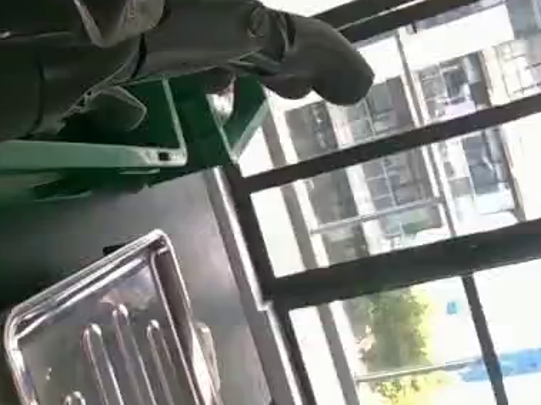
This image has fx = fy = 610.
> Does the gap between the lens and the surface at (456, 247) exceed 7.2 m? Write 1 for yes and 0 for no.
0
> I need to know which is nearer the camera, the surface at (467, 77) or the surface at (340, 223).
The surface at (467, 77).
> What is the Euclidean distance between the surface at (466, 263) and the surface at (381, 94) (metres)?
~0.89 m.
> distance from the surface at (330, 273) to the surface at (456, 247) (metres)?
~0.65 m.
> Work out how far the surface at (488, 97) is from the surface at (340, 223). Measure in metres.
~0.94 m.
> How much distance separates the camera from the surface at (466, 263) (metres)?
~2.97 m.
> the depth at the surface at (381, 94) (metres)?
~2.98 m.
